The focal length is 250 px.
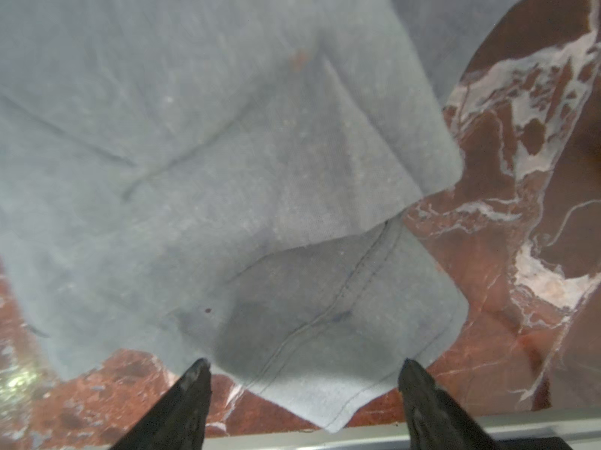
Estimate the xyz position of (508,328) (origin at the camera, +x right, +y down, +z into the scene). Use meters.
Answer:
(0.114, 0.053, 0.138)

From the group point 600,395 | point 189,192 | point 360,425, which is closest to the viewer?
point 189,192

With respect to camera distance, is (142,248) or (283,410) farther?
(283,410)

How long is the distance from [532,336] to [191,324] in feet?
0.597

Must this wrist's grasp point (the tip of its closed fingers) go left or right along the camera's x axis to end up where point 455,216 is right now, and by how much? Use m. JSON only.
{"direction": "right", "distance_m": 0.071}

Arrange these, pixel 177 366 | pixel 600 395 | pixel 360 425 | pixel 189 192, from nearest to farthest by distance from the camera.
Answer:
pixel 189 192
pixel 177 366
pixel 360 425
pixel 600 395

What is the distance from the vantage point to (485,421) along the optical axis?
0.504ft

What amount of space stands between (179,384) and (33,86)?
93 mm

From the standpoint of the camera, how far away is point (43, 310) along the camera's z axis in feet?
0.311

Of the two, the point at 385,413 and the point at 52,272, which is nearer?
the point at 52,272

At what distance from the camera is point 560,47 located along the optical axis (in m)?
0.102

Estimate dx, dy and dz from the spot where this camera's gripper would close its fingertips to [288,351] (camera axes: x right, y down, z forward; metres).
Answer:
(-0.005, 0.000, 0.015)

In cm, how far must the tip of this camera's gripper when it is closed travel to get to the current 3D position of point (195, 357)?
4.6

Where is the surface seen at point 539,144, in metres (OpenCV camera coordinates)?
(0.106, -0.033, 0.112)

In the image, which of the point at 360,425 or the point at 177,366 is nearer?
the point at 177,366

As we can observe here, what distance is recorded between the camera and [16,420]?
0.354 feet

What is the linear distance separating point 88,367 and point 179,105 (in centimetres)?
10.5

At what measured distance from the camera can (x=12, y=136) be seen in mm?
77

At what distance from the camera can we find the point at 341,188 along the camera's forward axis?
0.300ft

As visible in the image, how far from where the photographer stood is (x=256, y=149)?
0.277 ft

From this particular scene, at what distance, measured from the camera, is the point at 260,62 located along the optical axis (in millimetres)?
78

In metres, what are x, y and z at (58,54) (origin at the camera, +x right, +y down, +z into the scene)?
(-0.069, -0.046, 0.074)

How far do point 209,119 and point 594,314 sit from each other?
224mm

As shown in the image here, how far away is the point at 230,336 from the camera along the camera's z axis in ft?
0.352

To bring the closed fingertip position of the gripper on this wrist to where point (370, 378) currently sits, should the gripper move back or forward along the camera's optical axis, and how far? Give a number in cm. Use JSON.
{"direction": "forward", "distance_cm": 2.0}

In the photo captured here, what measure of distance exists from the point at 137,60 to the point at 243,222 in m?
0.055
